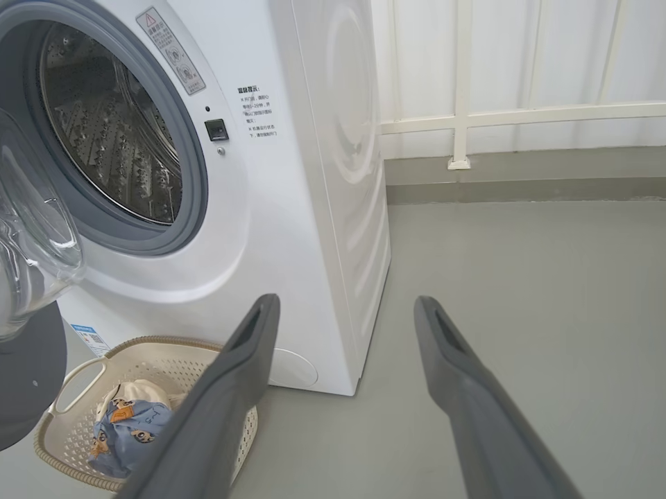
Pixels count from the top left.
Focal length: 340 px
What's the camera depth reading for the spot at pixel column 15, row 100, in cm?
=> around 43.6cm
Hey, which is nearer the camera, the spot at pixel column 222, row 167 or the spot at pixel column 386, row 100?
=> the spot at pixel column 222, row 167
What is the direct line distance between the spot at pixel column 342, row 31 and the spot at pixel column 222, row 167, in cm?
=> around 23.4cm
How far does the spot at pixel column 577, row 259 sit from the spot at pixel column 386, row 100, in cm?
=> around 69.8cm
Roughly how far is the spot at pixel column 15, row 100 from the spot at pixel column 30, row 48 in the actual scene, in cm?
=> around 7.4cm
